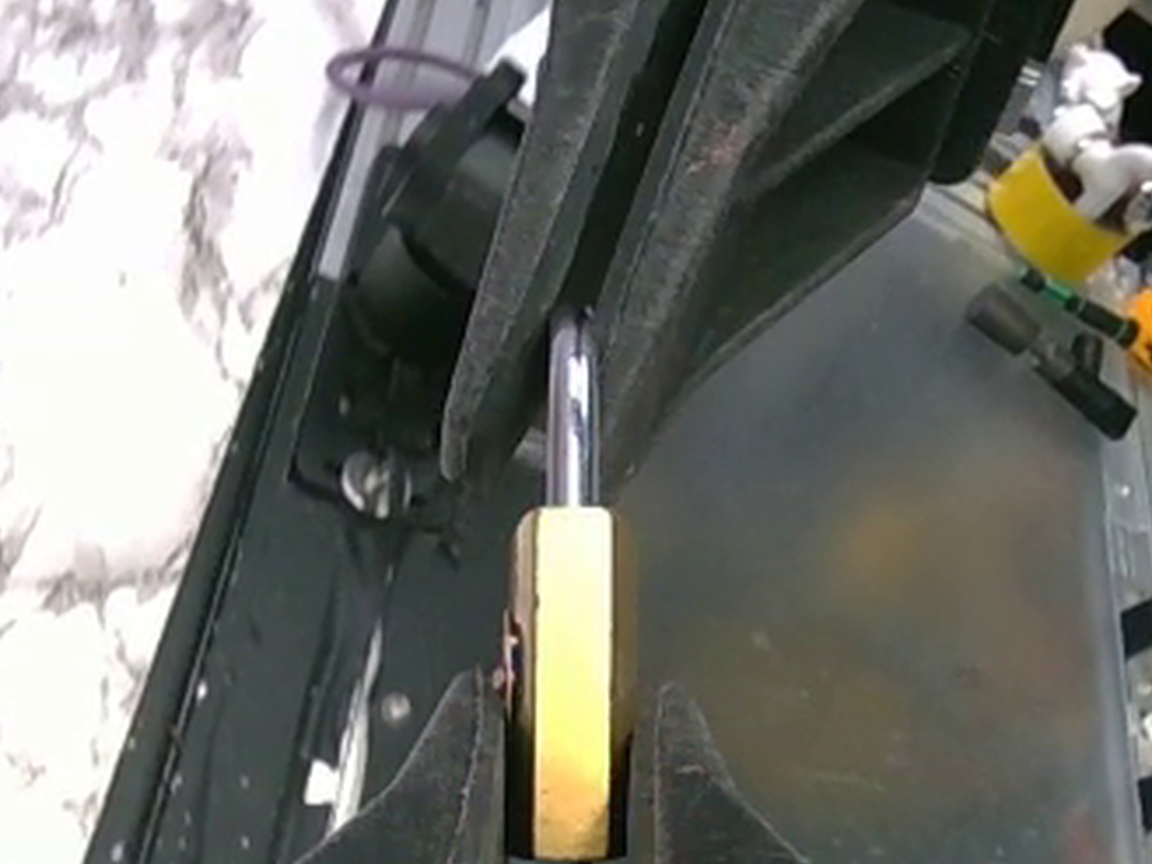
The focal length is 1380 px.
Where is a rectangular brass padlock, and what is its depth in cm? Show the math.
Location: (568, 557)
Endpoints: (569, 859), (574, 509)
Span in pixels = sqrt((574 - 569)^2 + (859 - 509)^2) = 350 px
Physical span ≈ 3.2 cm
Distance from the camera = focal length * physical span / span in pixels = 1380 * 3.2 / 350 = 12.6 cm
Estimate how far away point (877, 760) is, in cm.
66.7
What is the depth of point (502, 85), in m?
0.49
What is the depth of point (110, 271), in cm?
55.3
